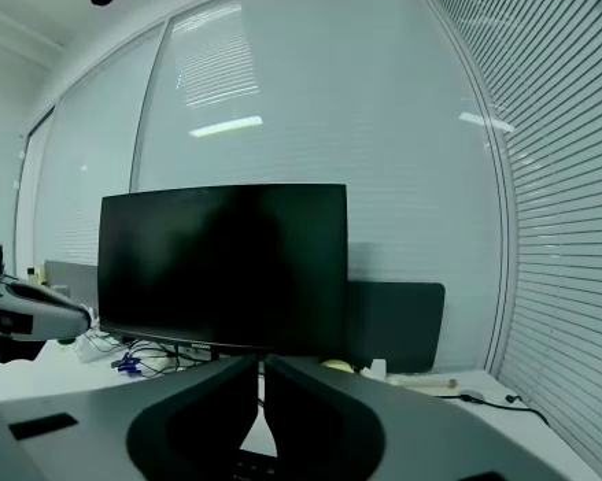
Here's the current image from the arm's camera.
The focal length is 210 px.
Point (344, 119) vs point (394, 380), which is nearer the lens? Point (394, 380)
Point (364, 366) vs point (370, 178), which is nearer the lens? Point (364, 366)
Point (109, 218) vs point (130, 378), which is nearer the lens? Point (130, 378)
